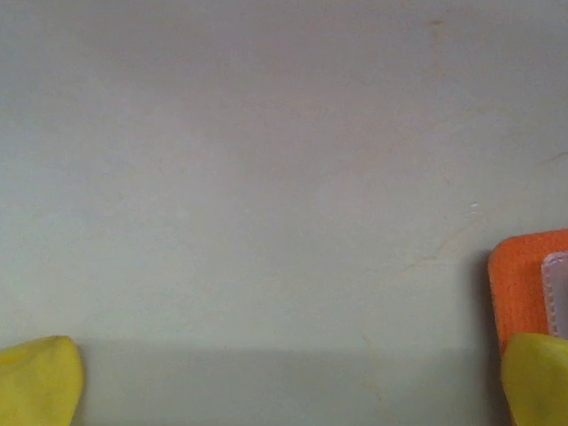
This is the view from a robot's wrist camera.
What's the as-the-crow-flies distance from the surface at (280, 75) to the surface at (14, 72)? I need it in mm.
about 62 mm
In this picture, how far from the camera is the surface at (179, 145)? I need it in mm.
about 98 mm
Range to the surface at (521, 249)? I need it in mm.
about 99 mm
What depth would a depth sensor at the camera report for the surface at (151, 404)? I need it in mm.
about 99 mm
